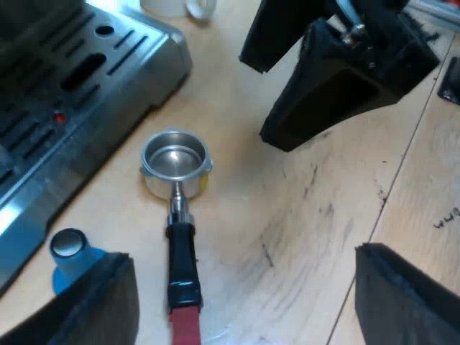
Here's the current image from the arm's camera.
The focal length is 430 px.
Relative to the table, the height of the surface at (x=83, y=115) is 5.8 cm.
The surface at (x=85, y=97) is 5.8 cm above the table.
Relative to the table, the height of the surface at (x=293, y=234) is 0.0 cm.
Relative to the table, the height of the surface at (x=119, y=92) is 5.8 cm.
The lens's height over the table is 34.9 cm.
